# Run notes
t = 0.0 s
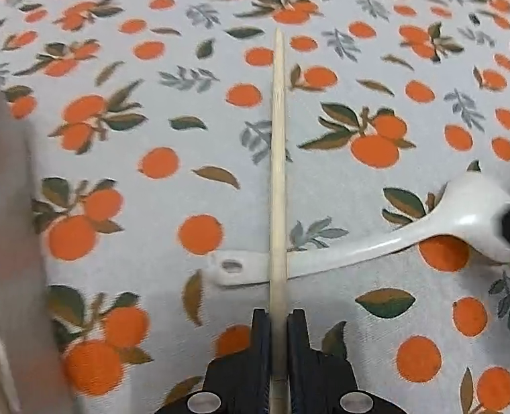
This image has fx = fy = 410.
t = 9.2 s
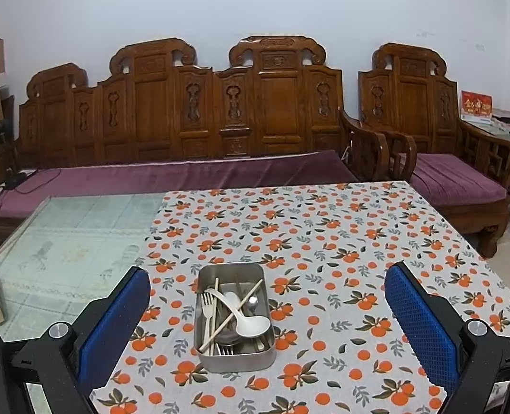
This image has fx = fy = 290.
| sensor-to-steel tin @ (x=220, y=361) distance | 38.4 cm |
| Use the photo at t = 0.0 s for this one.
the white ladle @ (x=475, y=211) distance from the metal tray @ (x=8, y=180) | 21.9 cm |
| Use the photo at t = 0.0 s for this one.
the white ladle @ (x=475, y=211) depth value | 17.4 cm |
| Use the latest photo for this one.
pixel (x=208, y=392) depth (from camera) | 37.4 cm |
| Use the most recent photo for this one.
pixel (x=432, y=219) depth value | 74.5 cm |
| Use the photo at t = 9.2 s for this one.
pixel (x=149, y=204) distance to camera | 89.4 cm |
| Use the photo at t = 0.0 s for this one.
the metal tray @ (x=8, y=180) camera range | 16.8 cm |
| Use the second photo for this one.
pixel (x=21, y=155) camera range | 154.2 cm |
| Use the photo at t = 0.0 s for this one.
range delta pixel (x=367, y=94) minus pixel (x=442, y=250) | 5.8 cm |
